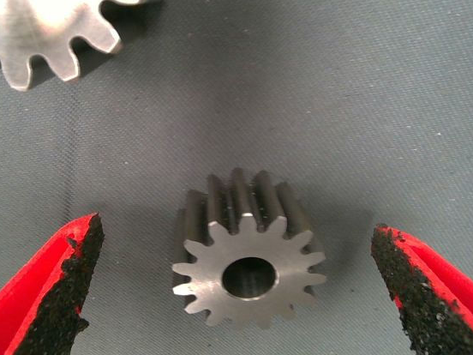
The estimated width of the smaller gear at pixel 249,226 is 3.8 cm.
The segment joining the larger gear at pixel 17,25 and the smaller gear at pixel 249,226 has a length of 6.5 cm.
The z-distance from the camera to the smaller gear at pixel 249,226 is 8.4 cm.
